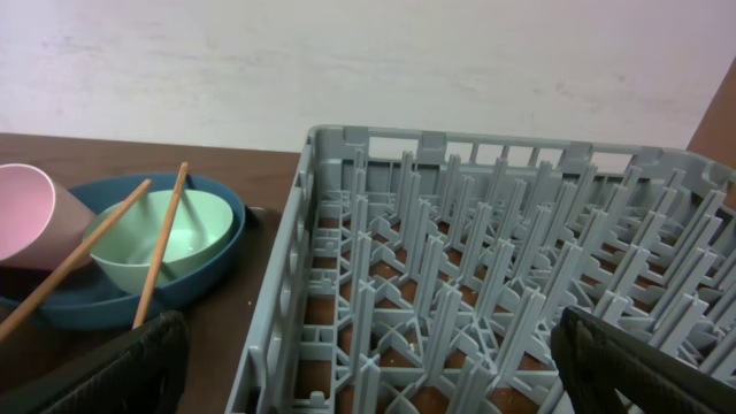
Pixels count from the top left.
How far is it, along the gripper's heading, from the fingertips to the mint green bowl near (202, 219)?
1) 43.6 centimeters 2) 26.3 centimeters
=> 2
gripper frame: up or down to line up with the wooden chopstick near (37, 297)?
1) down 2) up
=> 1
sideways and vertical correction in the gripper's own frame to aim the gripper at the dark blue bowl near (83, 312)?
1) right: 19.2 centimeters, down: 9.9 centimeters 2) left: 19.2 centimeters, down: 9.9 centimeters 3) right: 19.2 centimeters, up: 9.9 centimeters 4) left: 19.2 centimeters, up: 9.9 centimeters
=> 2
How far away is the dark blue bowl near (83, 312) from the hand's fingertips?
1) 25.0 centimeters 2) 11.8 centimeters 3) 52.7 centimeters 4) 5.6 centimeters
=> 1
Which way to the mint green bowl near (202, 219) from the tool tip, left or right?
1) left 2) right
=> 1
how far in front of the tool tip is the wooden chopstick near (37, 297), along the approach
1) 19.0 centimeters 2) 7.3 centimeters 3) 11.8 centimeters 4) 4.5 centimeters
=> 3
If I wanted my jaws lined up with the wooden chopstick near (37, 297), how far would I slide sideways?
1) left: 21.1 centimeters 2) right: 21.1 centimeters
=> 1
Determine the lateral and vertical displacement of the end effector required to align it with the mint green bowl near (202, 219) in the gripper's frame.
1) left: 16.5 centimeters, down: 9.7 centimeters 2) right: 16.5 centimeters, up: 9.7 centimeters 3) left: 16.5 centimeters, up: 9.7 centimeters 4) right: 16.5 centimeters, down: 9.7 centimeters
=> 1
